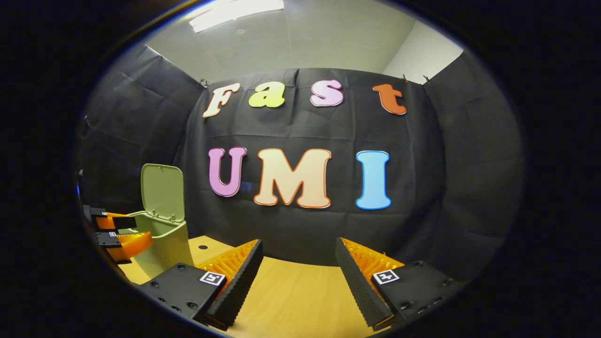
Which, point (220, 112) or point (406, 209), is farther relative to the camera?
point (220, 112)

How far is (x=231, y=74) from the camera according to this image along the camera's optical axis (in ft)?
3.055

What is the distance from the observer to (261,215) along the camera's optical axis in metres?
0.706

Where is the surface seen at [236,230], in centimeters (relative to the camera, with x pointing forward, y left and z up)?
(74.5, 32.1, -28.3)

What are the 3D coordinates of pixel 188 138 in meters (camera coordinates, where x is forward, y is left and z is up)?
(0.848, 0.767, 0.361)

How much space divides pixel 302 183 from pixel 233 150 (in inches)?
16.91

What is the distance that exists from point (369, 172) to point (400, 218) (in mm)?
273

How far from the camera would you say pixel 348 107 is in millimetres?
672

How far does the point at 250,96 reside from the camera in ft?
2.643

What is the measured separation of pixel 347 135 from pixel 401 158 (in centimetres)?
28.2

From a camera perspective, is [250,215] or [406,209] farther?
[250,215]

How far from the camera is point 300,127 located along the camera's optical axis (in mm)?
718

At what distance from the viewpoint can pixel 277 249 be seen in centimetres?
68.9

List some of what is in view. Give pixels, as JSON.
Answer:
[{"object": "bin", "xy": [166, 246]}]

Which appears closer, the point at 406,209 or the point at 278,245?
the point at 406,209

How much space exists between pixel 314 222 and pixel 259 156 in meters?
0.443

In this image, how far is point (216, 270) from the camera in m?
0.081

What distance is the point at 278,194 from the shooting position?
2.268ft
